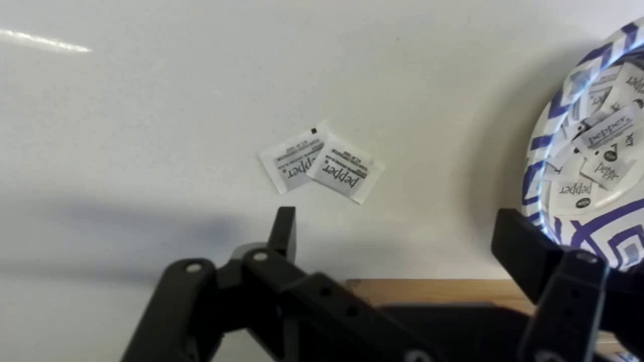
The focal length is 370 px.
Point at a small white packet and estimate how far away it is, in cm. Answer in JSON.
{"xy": [345, 169], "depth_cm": 20.2}
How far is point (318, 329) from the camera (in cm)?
8.5
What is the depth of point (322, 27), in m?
0.174
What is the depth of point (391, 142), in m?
0.203
